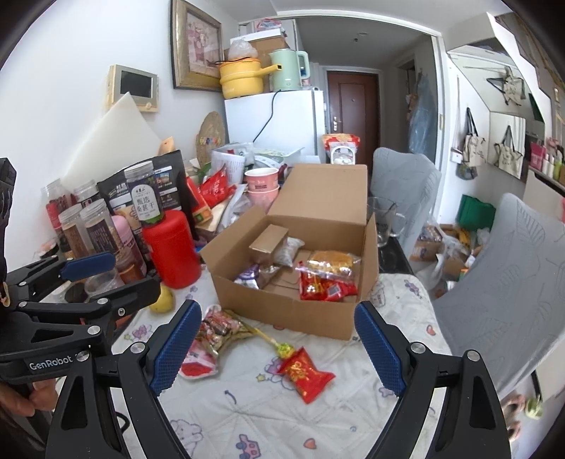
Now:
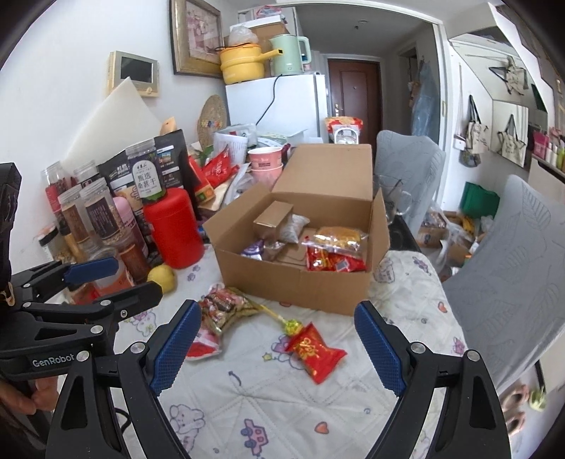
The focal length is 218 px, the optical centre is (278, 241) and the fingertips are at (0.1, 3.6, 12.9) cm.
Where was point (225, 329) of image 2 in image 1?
[221, 351]
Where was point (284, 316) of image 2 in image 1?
[277, 339]
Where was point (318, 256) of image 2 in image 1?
[311, 281]
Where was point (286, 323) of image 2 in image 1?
[279, 347]
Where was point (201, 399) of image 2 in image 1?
[199, 415]
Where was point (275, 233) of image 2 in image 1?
[270, 258]
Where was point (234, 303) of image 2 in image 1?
[230, 327]
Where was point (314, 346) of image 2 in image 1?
[304, 369]
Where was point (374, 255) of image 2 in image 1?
[364, 285]
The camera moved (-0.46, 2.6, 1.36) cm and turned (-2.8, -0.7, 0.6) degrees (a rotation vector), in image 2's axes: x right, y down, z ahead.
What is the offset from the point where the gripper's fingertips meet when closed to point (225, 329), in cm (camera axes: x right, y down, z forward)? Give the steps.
Match in image 1: (221, 351)
Lens distortion: too large to triangulate
Depth ≈ 26.9 cm
Right of the camera ≈ -7.0 cm
Down from the camera ≈ 11.8 cm
Offset = (right, down, depth) - fingertips = (-7.0, 11.8, 26.9) - (0.1, 3.6, 12.9) = (-7.1, 8.2, 14.0) cm
Is that point where the fingertips would close? no
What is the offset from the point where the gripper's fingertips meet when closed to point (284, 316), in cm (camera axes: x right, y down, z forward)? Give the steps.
Match in image 1: (277, 339)
Lens distortion: too large to triangulate
Depth ≈ 31.2 cm
Right of the camera ≈ 0.9 cm
Down from the camera ≈ 11.3 cm
Offset = (right, down, depth) - fingertips = (0.9, 11.3, 31.2) - (0.1, 3.6, 12.9) = (0.8, 7.7, 18.3) cm
Is that point where the fingertips would close? no
